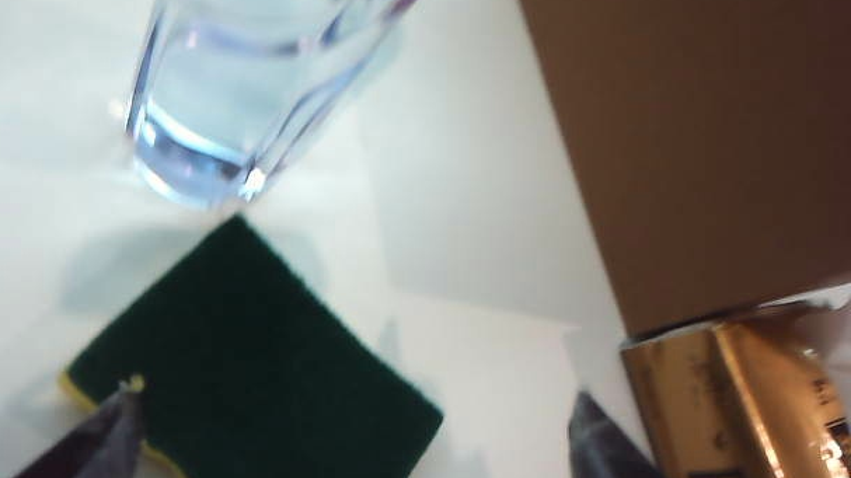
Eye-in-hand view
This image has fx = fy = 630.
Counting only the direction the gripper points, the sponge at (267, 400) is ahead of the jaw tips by 0.071 meters.
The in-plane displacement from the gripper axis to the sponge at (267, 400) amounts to 0.037 meters left and 0.081 meters down.
